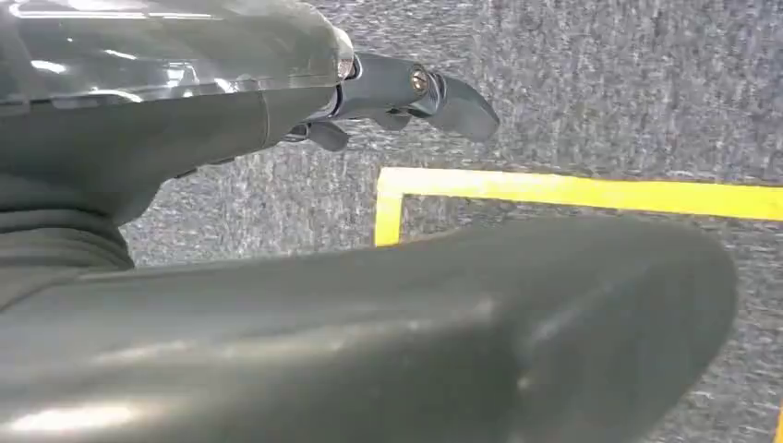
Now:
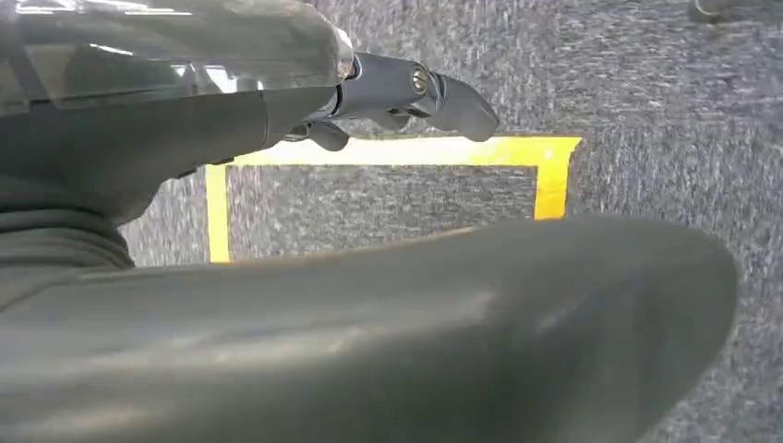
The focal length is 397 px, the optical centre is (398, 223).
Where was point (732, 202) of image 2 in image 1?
out of view
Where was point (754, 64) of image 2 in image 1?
out of view
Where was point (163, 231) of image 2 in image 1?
[196, 224]
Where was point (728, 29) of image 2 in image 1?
out of view
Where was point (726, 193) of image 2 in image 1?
out of view
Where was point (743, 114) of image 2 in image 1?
out of view
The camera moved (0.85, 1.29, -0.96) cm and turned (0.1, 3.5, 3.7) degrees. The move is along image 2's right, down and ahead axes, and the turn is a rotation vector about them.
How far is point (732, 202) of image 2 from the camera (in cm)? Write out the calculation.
Same point in image 1: out of view, so can't triangulate
Depth by eye ≈ 41.7 cm
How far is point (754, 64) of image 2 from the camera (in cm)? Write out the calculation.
Same point in image 1: out of view, so can't triangulate
Depth by eye ≈ 39.4 cm
